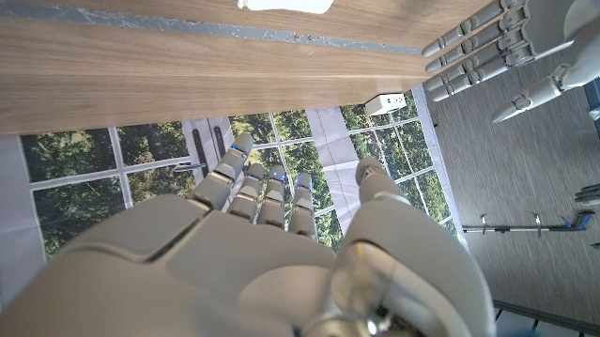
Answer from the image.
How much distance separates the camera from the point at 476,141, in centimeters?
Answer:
156.5 centimeters.
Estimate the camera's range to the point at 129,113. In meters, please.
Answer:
0.384 meters.
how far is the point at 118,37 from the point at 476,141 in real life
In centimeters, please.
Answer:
203.5 centimeters.
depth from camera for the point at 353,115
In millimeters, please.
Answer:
752 millimeters.
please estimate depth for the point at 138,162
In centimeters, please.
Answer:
42.5 centimeters.
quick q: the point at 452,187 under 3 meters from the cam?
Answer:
Yes.
